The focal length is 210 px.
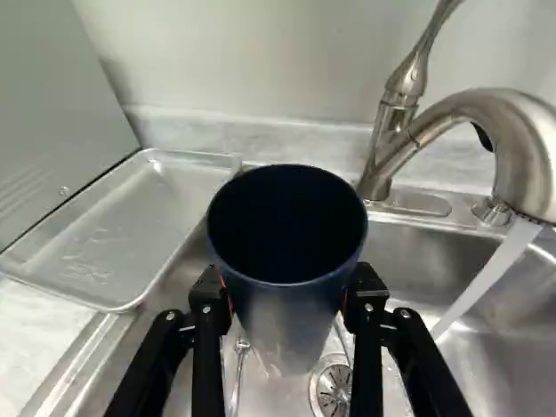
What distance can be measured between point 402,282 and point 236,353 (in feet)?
1.11

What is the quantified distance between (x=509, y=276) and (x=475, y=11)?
0.39 metres

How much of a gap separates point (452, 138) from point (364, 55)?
0.20 m

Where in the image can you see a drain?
(334, 389)

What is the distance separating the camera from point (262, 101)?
1.345 ft

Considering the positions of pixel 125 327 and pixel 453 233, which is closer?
pixel 125 327

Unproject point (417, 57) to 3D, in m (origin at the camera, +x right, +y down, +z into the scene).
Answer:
(0.153, -0.165, 0.228)

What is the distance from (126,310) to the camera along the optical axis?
21.8 centimetres

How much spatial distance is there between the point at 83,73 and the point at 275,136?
1.065 feet

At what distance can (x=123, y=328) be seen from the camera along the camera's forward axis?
0.754ft

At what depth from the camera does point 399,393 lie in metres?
0.33

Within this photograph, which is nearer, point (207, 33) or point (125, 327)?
point (125, 327)

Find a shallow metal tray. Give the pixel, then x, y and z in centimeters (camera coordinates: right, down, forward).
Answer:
[117, 225], at (-25.3, 2.7, 34.2)

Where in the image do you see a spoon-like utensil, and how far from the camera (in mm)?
[239, 367], 369 mm

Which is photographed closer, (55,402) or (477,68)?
(55,402)

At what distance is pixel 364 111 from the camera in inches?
14.95

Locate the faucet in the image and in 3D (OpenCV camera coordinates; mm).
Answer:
(491, 118), at (139, -59, 131)

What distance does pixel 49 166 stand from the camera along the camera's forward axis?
12.57 inches

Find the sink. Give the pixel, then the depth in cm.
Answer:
[473,349], 34.7 cm

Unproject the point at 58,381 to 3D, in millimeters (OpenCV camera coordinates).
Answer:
(-210, 165, 193)

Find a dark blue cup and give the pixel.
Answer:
(289, 225)

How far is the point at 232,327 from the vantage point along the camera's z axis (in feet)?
1.35

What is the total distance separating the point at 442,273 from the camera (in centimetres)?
35.6
